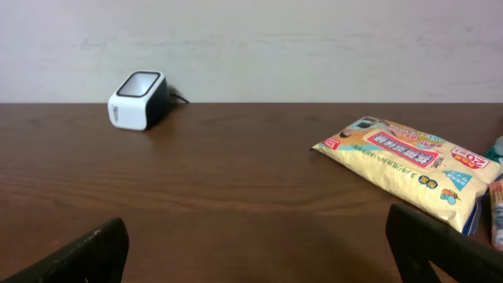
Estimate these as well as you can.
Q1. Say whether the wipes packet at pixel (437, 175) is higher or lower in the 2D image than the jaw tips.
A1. higher

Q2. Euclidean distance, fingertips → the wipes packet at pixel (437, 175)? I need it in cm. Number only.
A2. 31.3

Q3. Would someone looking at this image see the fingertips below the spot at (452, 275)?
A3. no

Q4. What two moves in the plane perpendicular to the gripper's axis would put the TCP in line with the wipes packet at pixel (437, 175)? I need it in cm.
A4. right 22.8, then down 9.6

